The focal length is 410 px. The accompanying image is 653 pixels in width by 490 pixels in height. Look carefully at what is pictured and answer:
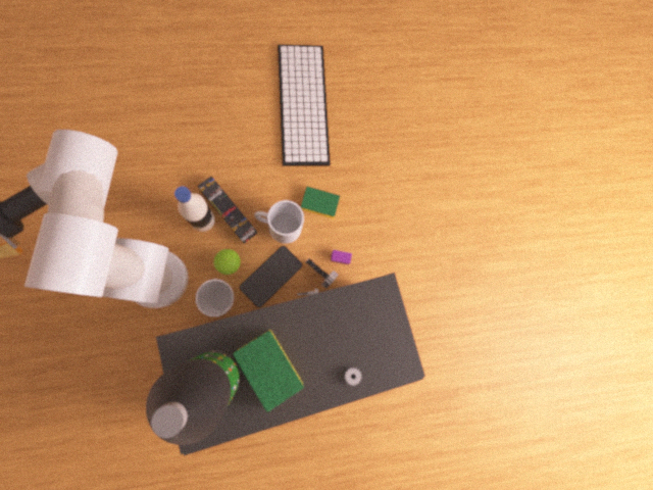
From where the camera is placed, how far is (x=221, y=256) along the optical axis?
98.2cm

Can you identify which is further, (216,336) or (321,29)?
(321,29)

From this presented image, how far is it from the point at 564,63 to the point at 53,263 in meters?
1.450

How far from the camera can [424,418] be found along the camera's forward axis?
1029 millimetres

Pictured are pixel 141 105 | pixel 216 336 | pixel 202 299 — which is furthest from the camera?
pixel 141 105

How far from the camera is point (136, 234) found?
102.2 centimetres

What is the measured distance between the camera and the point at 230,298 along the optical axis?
40.11 inches

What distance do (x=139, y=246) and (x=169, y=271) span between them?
6.80 inches

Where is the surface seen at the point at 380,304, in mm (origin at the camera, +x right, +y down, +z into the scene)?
(99, 111, 757)

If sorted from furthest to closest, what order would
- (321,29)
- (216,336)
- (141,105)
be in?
(321,29), (141,105), (216,336)

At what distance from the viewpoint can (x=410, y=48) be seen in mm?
1210

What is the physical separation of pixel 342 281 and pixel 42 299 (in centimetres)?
72.5

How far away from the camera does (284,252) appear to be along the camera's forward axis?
1.051 metres

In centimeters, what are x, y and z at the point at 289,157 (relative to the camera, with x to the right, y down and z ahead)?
(-9.9, -23.3, 108.8)

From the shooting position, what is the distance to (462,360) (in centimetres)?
106.6

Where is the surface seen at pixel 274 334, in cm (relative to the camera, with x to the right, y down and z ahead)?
(-9.2, 15.9, 72.5)

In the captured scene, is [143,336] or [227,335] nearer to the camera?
[227,335]

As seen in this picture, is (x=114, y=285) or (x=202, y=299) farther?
(x=202, y=299)

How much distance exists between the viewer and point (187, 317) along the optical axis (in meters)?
1.002

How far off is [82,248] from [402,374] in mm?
576

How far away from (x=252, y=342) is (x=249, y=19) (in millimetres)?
942

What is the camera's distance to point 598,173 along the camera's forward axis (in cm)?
121.3

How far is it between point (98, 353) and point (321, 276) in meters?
0.562
